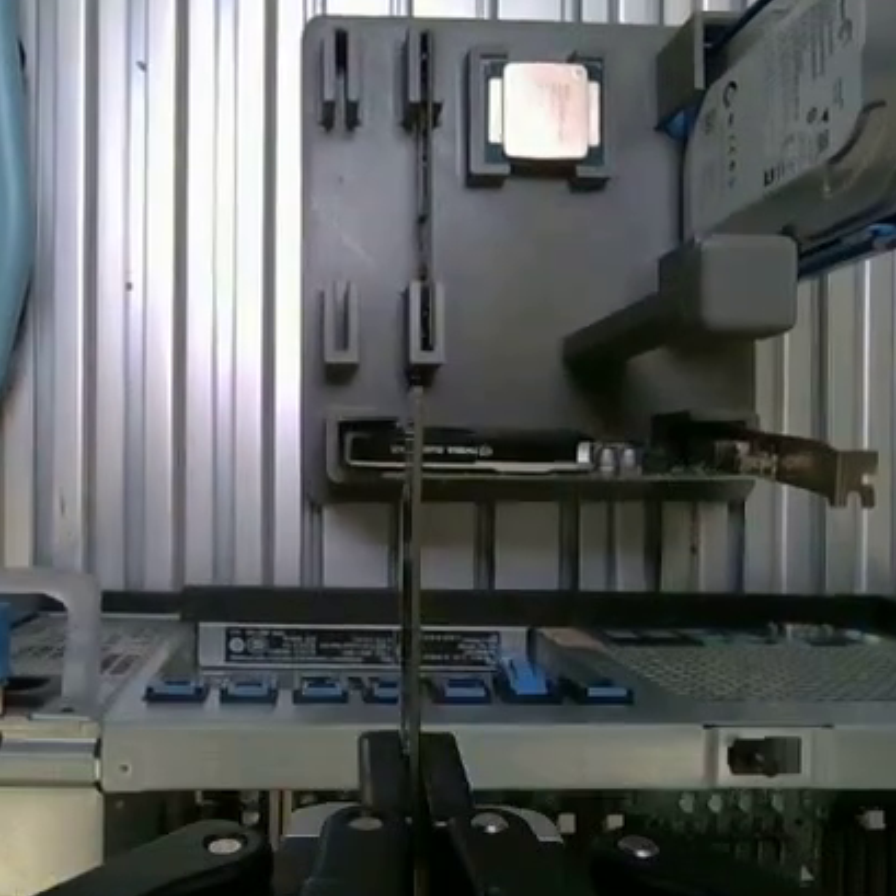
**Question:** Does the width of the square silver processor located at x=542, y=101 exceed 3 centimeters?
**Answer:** yes

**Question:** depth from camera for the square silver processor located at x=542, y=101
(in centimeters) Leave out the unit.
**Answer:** 37.1

